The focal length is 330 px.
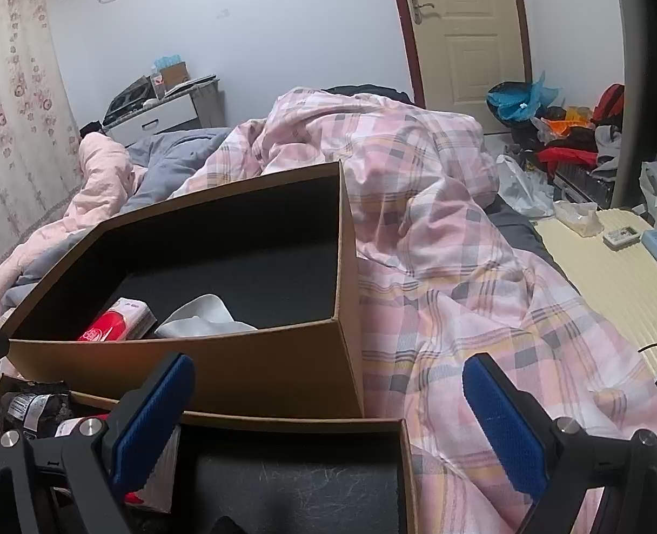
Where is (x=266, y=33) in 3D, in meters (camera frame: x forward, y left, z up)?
(1.648, 0.375, 1.426)

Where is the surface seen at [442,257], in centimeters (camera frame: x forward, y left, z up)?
(28.4, -10.1, 0.8)

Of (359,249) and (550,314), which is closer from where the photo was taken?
(550,314)

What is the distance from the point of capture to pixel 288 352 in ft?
0.480

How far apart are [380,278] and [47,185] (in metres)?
1.957

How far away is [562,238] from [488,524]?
73.7 cm

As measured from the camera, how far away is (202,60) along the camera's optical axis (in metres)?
1.717

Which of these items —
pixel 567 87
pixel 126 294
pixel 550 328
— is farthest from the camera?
pixel 567 87

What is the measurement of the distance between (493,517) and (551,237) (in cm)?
72.7

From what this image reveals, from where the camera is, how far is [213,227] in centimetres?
35.2

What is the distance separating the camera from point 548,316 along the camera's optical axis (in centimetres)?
21.3

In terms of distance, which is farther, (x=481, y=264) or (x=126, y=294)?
(x=126, y=294)

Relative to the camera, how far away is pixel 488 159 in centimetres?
52.2

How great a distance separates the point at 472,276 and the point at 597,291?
1.547 ft

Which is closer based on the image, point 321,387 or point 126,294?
point 321,387

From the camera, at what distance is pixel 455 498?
0.123 meters

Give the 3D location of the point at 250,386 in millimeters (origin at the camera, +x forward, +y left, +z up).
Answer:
(163, 40, -62)

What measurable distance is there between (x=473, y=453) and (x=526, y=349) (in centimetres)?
7.7

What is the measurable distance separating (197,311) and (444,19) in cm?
222.3

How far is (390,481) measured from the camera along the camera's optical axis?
0.131m

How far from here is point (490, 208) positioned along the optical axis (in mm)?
561

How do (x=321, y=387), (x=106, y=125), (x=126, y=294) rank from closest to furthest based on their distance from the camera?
(x=321, y=387), (x=126, y=294), (x=106, y=125)

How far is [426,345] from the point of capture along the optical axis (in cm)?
23.7
